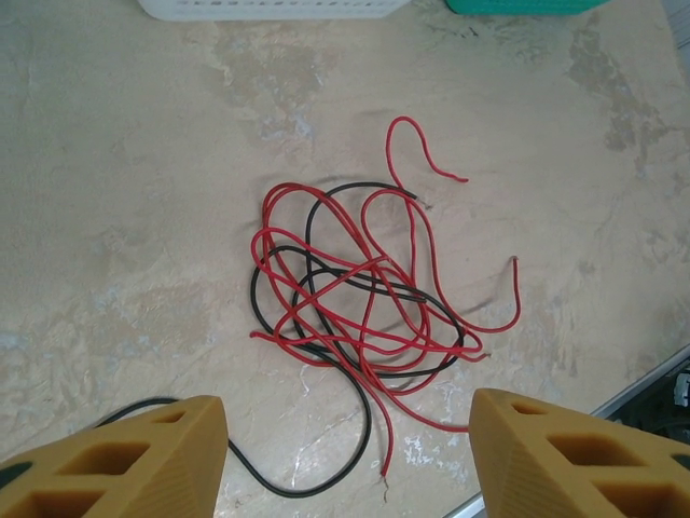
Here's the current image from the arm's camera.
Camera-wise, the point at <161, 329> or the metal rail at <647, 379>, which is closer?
point at <161, 329>
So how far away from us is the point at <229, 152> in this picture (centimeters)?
28.3
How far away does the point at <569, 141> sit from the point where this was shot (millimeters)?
434
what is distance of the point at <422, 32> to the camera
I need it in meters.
0.374
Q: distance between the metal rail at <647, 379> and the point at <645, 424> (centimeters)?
4.6
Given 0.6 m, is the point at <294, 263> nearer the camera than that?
Yes
